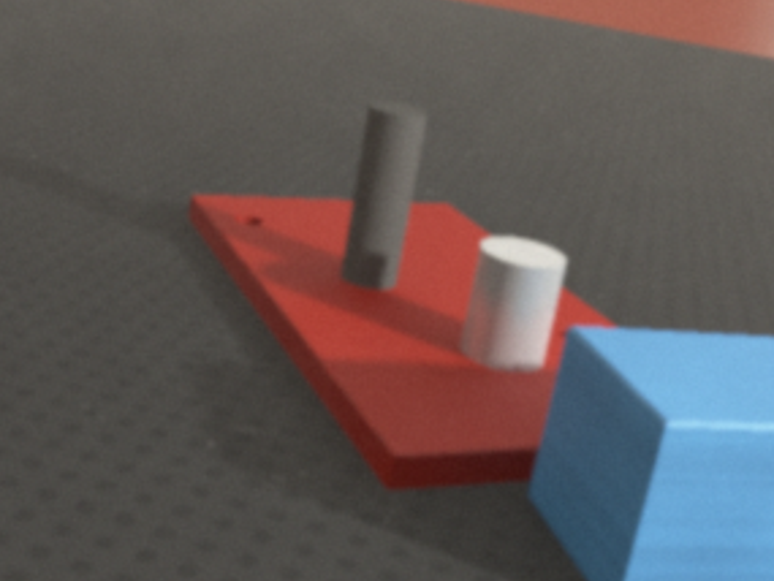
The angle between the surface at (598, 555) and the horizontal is 90 deg.
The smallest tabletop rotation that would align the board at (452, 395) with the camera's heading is 28 deg.
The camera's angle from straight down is 69 deg.
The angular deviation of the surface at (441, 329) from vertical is 90 deg.
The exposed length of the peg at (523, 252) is 2.8 cm.
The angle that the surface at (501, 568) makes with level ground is 0 deg.
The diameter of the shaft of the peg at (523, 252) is 2.2 cm.
